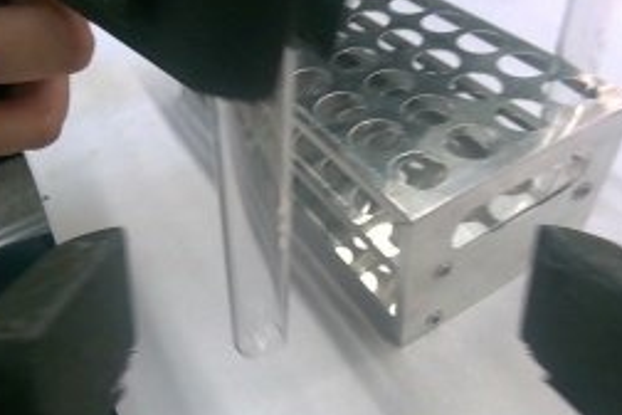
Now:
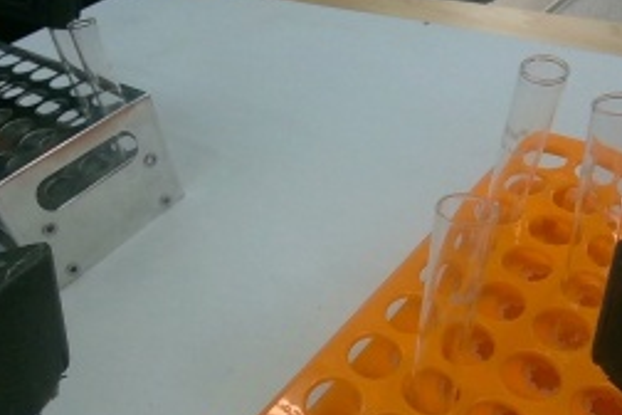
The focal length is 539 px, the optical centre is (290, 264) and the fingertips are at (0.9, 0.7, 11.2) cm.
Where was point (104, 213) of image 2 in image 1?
[501, 254]
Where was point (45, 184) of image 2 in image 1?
[469, 214]
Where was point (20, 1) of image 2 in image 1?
out of view
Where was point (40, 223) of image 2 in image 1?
[441, 263]
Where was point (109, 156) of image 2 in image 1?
[544, 184]
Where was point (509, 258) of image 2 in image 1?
out of view
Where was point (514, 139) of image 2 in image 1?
out of view
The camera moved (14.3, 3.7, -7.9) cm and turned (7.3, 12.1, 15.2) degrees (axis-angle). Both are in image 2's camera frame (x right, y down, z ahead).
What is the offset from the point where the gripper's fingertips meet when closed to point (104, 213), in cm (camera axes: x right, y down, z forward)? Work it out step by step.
In image 1: (501, 254)
Lens distortion: small
With the camera's turn undone = (501, 254) rotated by (-7.3, -12.1, -15.2) degrees = (379, 283)
Disparity in x = 379 − 104 = 275 px
Pixels from centre = 379 − 290 = 89 px
Depth = (focal length × move right − pixels from centre × move ahead) ÷ disparity = (539 × 14.3 − 89 × (-7.9)) ÷ 275 = (7707.7 − (-703.1)) ÷ 275 = 8410.8 ÷ 275 = 30.6 cm
Right of the camera = (x − centre x) × depth ÷ focal length = (104 − 290) × 30.6 ÷ 539 = -10.6 cm
Down from the camera = (y − centre y) × depth ÷ focal length = (213 − 264) × 30.6 ÷ 539 = -2.9 cm
From the fingertips = (right, down, depth) − fingertips = (-10.6, -2.9, 30.6) − (0.9, 0.7, 11.2) = (-11.5, -3.6, 19.4) cm
Between the fingers? no
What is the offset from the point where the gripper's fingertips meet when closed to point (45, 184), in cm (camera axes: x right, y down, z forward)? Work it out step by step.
In image 1: (469, 214)
Lens distortion: small
With the camera's turn undone = (469, 214) rotated by (-7.3, -12.1, -15.2) degrees = (340, 255)
Disparity in x = 340 − 45 = 295 px
Pixels from centre = 340 − 290 = 50 px
Depth = (focal length × move right − pixels from centre × move ahead) ÷ disparity = (539 × 14.3 − 50 × (-7.9)) ÷ 295 = (7707.7 − (-395)) ÷ 295 = 8102.7 ÷ 295 = 27.5 cm
Right of the camera = (x − centre x) × depth ÷ focal length = (45 − 290) × 27.5 ÷ 539 = -12.5 cm
Down from the camera = (y − centre y) × depth ÷ focal length = (184 − 264) × 27.5 ÷ 539 = -4.1 cm
From the fingertips = (right, down, depth) − fingertips = (-12.5, -4.1, 27.5) − (0.9, 0.7, 11.2) = (-13.4, -4.8, 16.3) cm
Between the fingers? no
